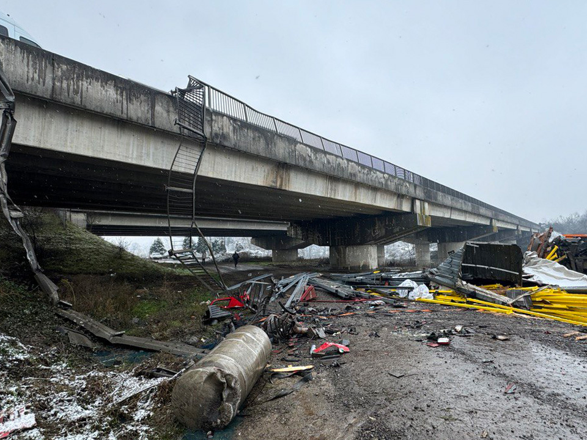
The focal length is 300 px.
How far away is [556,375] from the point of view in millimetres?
4334

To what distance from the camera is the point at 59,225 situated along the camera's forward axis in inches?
761

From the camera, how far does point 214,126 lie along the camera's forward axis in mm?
10132

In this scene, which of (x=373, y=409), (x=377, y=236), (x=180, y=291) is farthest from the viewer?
(x=377, y=236)

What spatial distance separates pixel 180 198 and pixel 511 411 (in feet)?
39.6

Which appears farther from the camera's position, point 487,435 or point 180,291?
point 180,291

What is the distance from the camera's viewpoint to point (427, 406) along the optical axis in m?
3.51

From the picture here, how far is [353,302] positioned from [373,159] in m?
11.3

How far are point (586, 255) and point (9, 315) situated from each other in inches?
831

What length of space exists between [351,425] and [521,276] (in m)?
10.5

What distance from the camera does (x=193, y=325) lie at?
7.83m

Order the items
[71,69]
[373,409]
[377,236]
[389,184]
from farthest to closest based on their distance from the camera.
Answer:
[377,236]
[389,184]
[71,69]
[373,409]

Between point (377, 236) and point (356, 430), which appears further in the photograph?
point (377, 236)

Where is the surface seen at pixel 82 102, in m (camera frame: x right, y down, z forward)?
(-5.25, -2.91, 7.21)

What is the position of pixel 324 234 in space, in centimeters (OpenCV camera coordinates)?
(265, 131, 2706)

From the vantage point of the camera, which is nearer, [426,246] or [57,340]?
[57,340]

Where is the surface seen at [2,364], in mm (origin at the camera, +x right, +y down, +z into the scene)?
(-4572, 2260, 4492)

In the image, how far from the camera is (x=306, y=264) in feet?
110

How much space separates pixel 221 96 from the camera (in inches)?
430

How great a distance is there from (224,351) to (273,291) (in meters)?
5.32

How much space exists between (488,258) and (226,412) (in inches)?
455

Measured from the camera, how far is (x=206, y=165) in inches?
410

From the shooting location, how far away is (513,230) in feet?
196
